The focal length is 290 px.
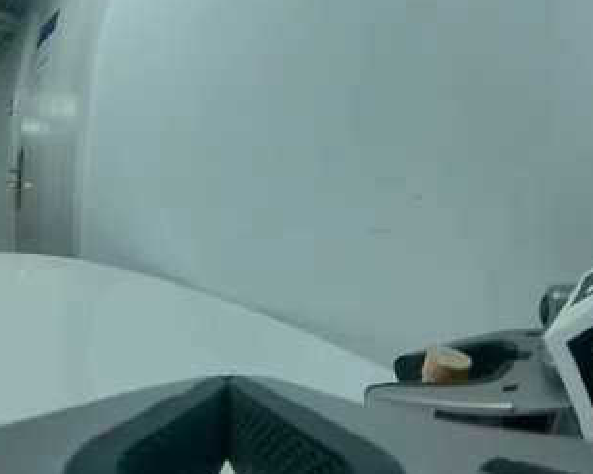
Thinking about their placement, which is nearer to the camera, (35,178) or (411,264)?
(411,264)

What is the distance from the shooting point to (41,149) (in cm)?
90.2

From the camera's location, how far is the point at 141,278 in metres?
0.537

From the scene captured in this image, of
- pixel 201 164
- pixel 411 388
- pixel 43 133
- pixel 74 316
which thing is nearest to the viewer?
pixel 411 388

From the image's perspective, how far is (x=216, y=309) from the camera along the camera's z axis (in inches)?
18.07

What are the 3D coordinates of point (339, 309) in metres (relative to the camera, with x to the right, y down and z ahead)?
(0.064, 0.103, 0.420)

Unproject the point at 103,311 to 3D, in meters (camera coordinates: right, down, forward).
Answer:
(-0.288, 0.116, 0.367)

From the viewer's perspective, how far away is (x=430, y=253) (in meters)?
0.370

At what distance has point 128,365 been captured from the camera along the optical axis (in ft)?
0.880

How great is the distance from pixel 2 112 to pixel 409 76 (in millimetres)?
2430

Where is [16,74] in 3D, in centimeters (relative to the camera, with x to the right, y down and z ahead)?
(-170.1, -107.9, 114.9)

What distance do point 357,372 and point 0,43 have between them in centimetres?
310.8

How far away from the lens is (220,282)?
506 mm

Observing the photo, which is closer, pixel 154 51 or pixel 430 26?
pixel 430 26

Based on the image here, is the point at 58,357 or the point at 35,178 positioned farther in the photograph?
the point at 35,178

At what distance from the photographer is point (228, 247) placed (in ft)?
1.628

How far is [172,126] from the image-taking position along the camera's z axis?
0.541 metres

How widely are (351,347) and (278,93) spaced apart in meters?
0.404

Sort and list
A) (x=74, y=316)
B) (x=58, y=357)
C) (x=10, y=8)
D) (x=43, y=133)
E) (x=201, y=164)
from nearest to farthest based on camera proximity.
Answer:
(x=58, y=357)
(x=74, y=316)
(x=201, y=164)
(x=43, y=133)
(x=10, y=8)

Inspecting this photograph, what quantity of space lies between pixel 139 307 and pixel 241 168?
28.8 cm

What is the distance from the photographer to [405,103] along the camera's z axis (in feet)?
1.213

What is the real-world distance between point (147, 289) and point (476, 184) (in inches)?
21.22

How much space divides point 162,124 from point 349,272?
0.483 metres
